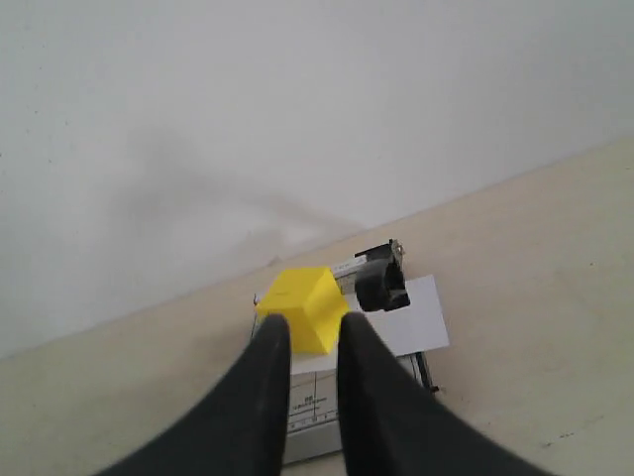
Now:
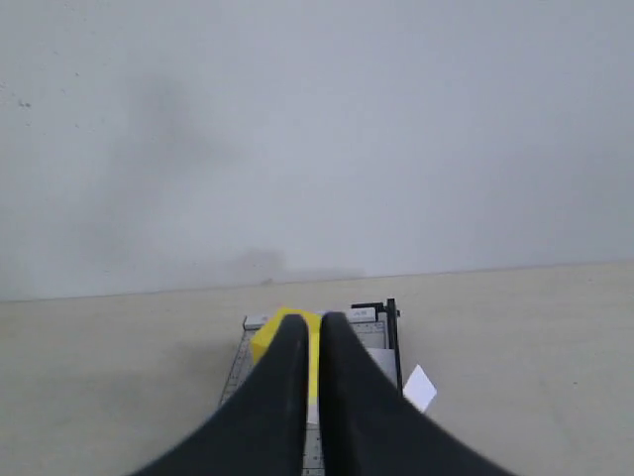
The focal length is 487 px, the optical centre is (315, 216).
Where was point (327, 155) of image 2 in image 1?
[292, 113]
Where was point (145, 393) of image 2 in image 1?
[173, 390]
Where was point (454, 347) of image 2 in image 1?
[465, 267]
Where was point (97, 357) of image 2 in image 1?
[124, 371]
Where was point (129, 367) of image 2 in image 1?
[155, 371]
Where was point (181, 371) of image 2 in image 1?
[205, 361]
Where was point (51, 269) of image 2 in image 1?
[63, 301]
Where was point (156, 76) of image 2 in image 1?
[102, 80]
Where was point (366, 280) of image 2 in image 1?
[368, 231]
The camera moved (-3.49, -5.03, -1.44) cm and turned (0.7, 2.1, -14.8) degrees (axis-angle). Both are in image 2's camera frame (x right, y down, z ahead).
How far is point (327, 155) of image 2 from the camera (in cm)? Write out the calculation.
Match in image 1: (292, 113)
Lens distortion: small
Corrected for the turn = (292, 113) rotated by (-0.7, -2.1, 14.8) degrees = (301, 114)
Parallax in y = 114 - 155 = -41 px
Pixels from centre = 114 - 216 = -102 px
Depth = (focal length * move down - pixels from centre * move ahead) / parallax = (487 * (-5.03) - (-102) * (-1.44)) / (-41) = (-2449.61 - 146.88) / (-41) = -2596.49 / (-41) = 63.3 cm
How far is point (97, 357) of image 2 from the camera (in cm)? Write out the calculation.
Match in image 1: (124, 371)
Lens distortion: small
Corrected for the turn = (124, 371) rotated by (-0.7, -2.1, 14.8) degrees = (68, 323)
Parallax in y = 323 - 357 = -34 px
Pixels from centre = 323 - 216 = 107 px
Depth = (focal length * move down - pixels from centre * move ahead) / parallax = (487 * (-5.03) - 107 * (-1.44)) / (-34) = (-2449.61 - (-154.08)) / (-34) = -2295.53 / (-34) = 67.5 cm
